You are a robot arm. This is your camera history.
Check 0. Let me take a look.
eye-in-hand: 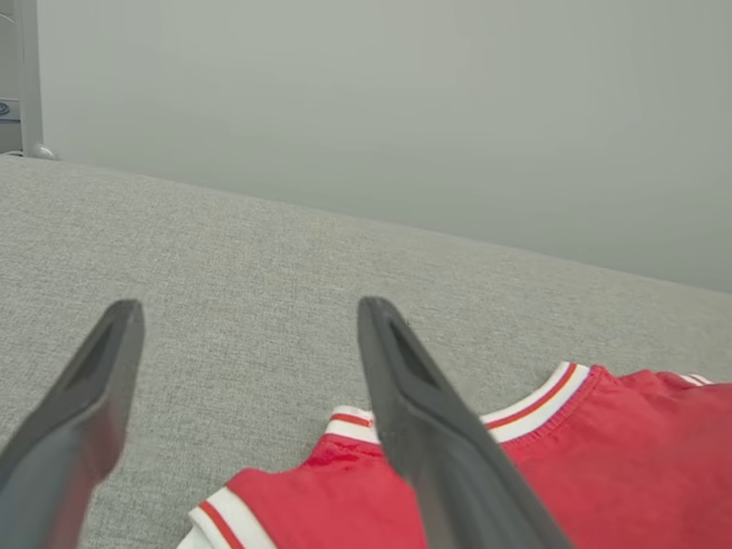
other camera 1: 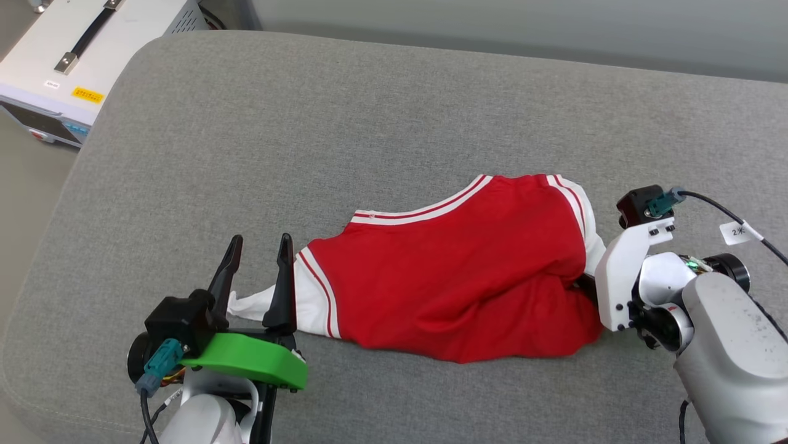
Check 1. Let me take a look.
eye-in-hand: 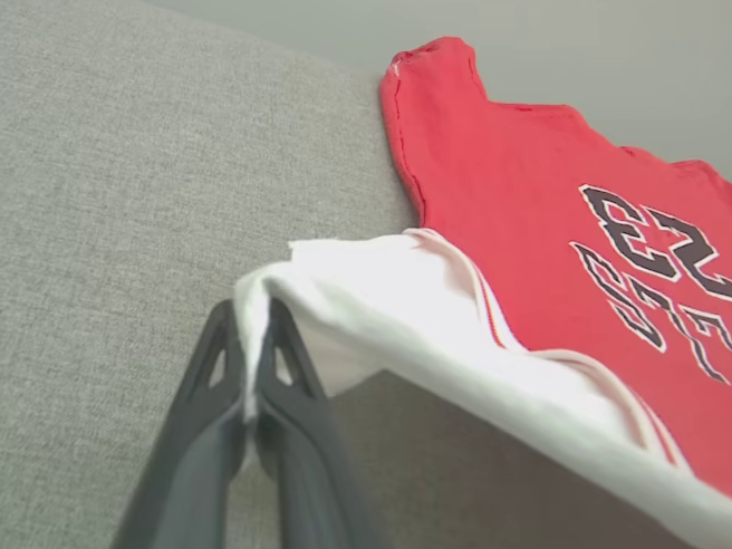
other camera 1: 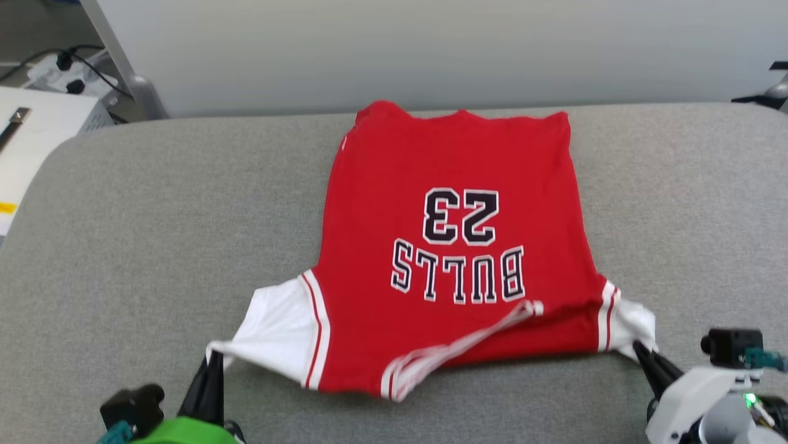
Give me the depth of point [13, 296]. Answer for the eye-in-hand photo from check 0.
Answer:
25.4 cm.
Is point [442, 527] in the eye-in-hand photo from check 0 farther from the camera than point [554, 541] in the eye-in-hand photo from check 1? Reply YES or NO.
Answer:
NO.
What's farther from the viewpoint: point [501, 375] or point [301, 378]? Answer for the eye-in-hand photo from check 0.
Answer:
Point [501, 375].
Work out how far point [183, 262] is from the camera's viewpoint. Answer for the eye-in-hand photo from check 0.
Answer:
31.8 cm.
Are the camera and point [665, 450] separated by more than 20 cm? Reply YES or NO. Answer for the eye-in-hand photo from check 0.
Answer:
YES.
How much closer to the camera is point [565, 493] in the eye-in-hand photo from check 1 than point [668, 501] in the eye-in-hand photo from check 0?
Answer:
4.4 cm.
